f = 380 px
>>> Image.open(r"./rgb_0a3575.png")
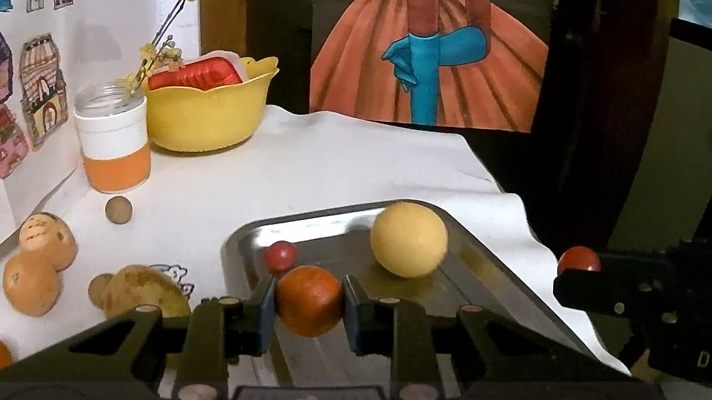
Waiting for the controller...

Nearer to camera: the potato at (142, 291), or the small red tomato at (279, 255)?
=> The potato
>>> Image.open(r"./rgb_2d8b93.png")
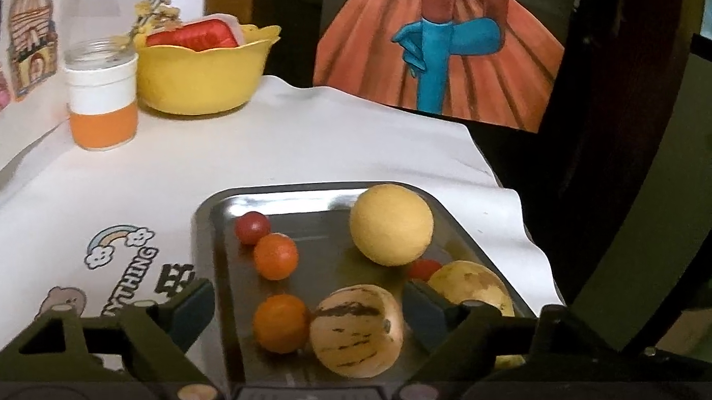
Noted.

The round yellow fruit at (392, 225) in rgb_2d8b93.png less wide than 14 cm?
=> Yes
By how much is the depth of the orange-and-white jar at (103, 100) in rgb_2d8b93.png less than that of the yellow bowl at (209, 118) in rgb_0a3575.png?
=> 9.1 cm
